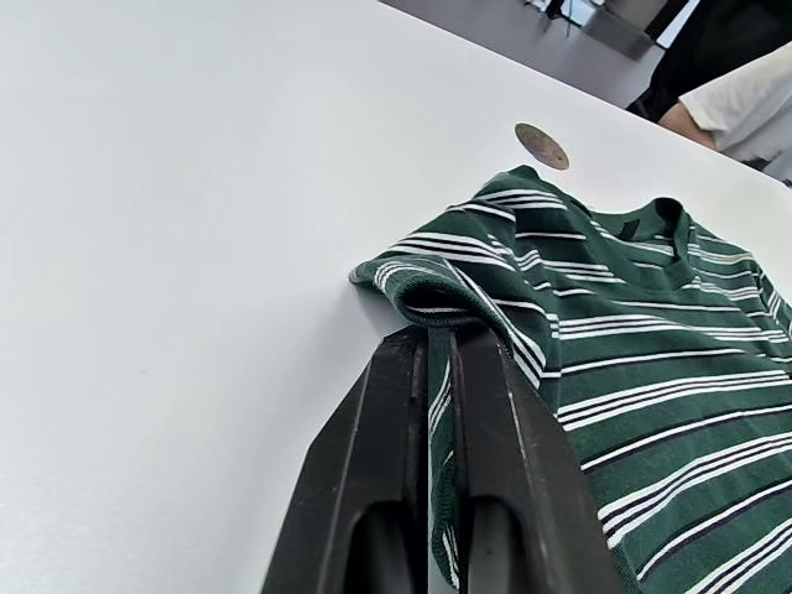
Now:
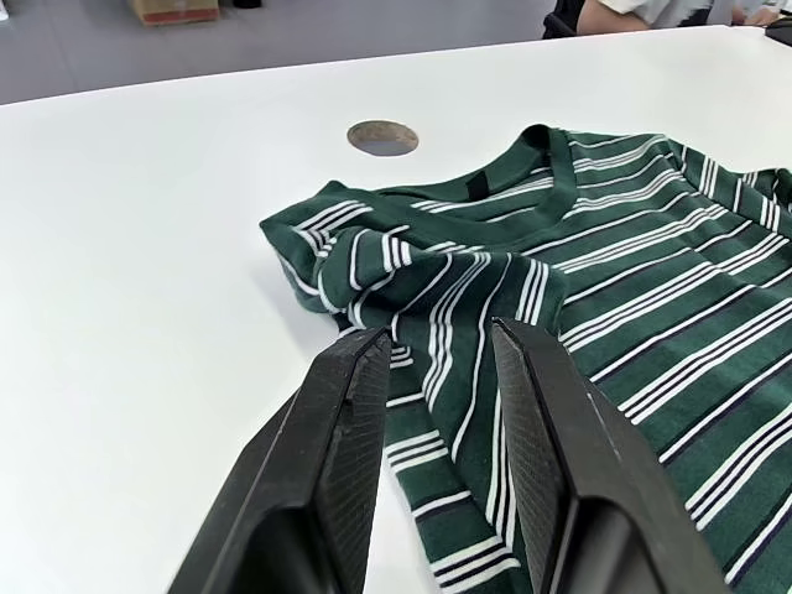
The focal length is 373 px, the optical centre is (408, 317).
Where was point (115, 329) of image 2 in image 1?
[305, 229]
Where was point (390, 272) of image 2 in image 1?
moved
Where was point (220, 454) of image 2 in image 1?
hidden
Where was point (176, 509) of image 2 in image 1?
hidden
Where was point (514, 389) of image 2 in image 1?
on the gripper
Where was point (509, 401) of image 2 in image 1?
on the gripper
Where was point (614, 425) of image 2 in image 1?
on the gripper
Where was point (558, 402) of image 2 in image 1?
on the gripper
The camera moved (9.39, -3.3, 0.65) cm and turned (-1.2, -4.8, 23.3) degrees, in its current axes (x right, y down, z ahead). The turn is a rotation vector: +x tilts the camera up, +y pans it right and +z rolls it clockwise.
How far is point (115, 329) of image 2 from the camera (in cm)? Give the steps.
Match in image 1: (305, 229)
Lens distortion: small
Without the rotation = (305, 229) rotated by (1.2, 4.8, -23.3) degrees = (310, 264)
Parallax in x = 310 - 115 = 195 px
Pixels from centre = 310 - 408 = -98 px
Depth = (focal length * move right - pixels from centre * move ahead) / parallax = (373 * 9.39 - (-98) * 0.65) / 195 = (3502.47 - (-63.7)) / 195 = 3566.17 / 195 = 18.3 cm
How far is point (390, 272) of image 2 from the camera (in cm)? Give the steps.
Match in image 1: it moved, so can't triangulate
Depth ~ 18.3 cm
